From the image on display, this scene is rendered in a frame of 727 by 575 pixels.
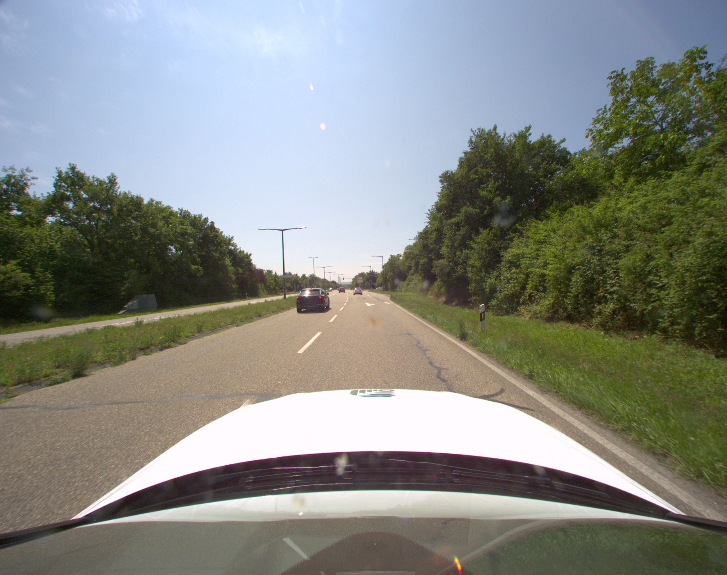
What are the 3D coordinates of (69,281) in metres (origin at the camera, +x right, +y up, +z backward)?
(-23.46, 0.31, -21.34)

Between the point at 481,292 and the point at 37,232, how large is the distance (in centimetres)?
3526

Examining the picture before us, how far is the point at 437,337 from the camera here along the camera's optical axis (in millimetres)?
7881

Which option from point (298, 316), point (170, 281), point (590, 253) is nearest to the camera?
point (590, 253)

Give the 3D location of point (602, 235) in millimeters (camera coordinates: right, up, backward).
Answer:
(7882, 1668, -9166)

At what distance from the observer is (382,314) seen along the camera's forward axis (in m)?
15.1

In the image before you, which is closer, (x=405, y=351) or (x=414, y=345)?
(x=405, y=351)

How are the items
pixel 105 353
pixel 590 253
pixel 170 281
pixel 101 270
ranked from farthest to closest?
pixel 170 281
pixel 101 270
pixel 590 253
pixel 105 353

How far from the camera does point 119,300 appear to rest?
24347 millimetres

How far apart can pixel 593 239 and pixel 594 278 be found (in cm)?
214

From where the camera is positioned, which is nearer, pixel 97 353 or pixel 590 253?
pixel 97 353

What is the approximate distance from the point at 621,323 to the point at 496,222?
36.4 feet

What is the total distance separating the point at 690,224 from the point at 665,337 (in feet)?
8.98

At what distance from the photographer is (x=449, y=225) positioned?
20853 millimetres

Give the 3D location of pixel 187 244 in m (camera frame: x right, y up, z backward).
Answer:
(-22.61, 5.02, -33.91)

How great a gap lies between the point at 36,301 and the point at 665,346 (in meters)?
30.7

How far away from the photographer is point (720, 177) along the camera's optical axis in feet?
16.2

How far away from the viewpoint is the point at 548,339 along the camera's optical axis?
6905mm

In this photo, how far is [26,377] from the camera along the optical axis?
456 cm

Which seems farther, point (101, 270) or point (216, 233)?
point (216, 233)

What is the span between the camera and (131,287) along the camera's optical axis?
2509 cm

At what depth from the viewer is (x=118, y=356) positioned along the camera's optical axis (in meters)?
6.01

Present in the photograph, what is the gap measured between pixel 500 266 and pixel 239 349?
48.3ft
